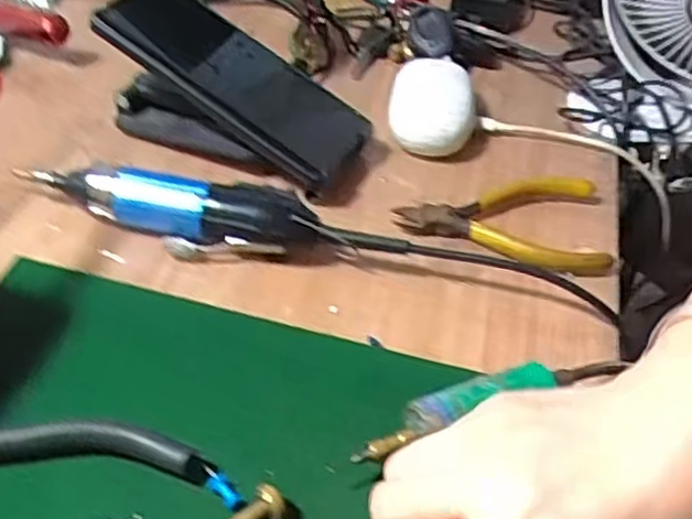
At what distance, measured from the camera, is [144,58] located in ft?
1.445

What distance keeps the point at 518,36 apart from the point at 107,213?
41.1cm

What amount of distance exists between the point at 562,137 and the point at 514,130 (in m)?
0.035

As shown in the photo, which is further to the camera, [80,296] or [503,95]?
[503,95]

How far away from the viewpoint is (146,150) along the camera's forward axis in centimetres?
48.0

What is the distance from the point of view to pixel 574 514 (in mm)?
214

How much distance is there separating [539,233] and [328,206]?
0.128m

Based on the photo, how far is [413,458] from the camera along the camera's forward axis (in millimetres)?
259

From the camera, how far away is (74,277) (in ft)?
1.265

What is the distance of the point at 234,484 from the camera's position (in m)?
0.305

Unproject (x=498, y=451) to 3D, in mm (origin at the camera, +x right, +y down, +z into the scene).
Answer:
(49, 62, 241)

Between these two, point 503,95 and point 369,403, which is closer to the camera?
point 369,403

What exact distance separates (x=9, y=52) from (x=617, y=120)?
0.440 m

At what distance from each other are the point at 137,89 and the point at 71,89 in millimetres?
67

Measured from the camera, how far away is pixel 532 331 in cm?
38.9

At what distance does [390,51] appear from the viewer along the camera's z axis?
588mm

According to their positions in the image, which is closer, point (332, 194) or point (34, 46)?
point (332, 194)

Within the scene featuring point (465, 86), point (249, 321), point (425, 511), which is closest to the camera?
point (425, 511)

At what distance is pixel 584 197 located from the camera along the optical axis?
0.467 m

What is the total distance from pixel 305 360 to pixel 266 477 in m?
0.068

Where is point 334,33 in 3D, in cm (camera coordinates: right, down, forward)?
(-0.9, -17.8, 59.7)

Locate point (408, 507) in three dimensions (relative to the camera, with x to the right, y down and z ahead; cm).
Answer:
(2.0, 8.1, 24.4)

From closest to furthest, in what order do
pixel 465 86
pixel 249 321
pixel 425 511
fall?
pixel 425 511 → pixel 249 321 → pixel 465 86
